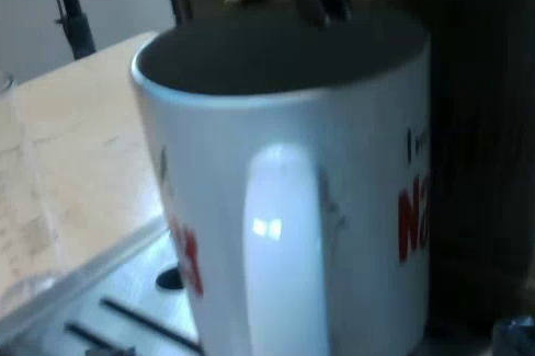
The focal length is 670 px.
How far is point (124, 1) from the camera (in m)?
1.536
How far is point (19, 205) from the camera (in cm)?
31.3
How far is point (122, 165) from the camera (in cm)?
47.5
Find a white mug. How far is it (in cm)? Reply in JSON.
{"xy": [286, 129], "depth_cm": 15.3}
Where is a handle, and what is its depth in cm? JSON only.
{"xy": [284, 268], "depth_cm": 13.4}
